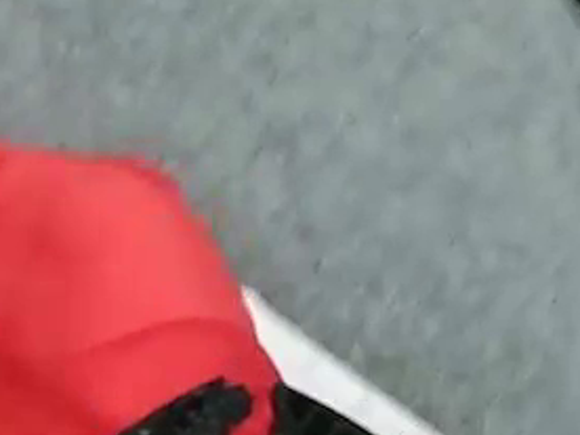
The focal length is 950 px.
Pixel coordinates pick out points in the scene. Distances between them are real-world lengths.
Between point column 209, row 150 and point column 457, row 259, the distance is 4 inches.
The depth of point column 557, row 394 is 15 inches.
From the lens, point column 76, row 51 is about 12 inches away.
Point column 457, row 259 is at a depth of 14 inches.
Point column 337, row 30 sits 14 inches from the camera.
